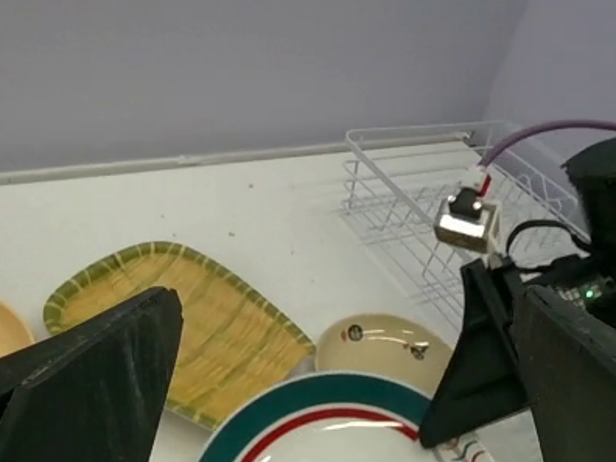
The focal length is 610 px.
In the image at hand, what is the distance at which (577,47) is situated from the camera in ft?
2.944

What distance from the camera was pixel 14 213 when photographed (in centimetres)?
66.6

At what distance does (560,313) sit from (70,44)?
672 mm

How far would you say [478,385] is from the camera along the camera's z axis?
382 mm

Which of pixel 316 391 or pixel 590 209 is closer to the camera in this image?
pixel 590 209

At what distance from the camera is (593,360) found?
0.308ft

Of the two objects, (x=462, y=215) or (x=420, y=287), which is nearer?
(x=462, y=215)

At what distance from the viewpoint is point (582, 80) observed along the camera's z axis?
2.955 ft

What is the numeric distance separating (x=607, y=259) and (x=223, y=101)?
571 mm

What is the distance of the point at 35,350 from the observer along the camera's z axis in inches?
4.10

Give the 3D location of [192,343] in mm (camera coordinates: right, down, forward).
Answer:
(-102, 100, 559)

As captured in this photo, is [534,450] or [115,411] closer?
[115,411]

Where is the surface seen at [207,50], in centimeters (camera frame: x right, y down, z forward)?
(-12.1, -22.0, 75.6)

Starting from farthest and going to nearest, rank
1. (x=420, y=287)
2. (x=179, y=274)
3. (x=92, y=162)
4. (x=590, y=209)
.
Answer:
(x=92, y=162), (x=420, y=287), (x=179, y=274), (x=590, y=209)

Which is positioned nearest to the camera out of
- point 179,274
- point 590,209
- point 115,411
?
point 115,411

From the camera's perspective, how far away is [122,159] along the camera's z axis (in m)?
0.794

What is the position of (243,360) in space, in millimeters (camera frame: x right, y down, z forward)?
(-55, 113, 542)

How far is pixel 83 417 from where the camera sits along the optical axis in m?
0.103

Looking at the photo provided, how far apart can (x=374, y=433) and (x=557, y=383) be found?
0.294 m

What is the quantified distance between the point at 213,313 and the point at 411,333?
20.0 centimetres

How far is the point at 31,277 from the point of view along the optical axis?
59.7 cm

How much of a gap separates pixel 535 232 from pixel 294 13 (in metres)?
0.453

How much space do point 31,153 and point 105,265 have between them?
23.2cm
